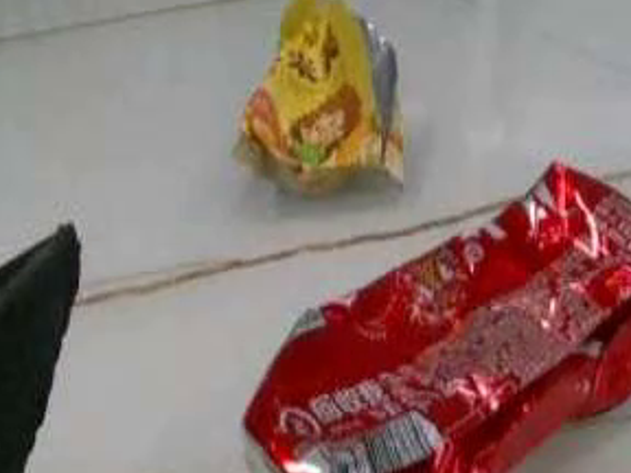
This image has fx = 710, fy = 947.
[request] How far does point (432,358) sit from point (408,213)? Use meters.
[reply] 0.125 m
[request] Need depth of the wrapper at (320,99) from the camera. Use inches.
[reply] 12.8 in
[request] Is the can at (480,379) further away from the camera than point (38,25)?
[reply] no
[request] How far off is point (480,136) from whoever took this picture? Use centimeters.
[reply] 33.0 cm
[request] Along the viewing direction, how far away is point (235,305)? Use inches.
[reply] 11.0 in
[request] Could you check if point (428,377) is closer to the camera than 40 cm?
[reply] yes
